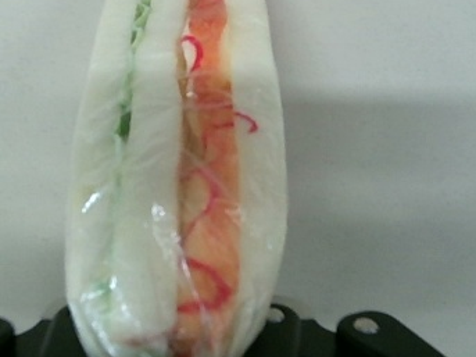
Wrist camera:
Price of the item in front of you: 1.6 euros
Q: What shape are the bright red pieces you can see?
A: Thin, curly strands
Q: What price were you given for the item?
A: 1.6 euros
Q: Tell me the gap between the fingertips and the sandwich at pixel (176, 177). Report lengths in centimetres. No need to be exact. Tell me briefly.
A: 6 cm from the fingertips.
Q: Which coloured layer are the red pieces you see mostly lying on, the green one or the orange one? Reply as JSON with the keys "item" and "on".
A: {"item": "red pieces", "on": "orange layer"}
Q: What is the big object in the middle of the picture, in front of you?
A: It is a sandwich wrapped in clear plastic.
